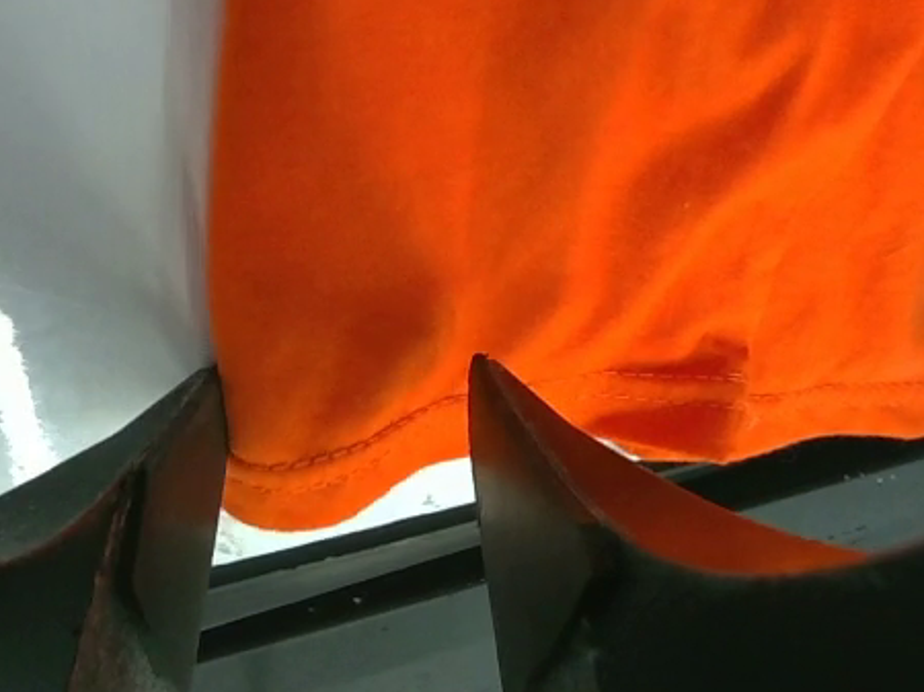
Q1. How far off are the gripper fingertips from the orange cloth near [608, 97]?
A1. Roughly 6.7 centimeters.

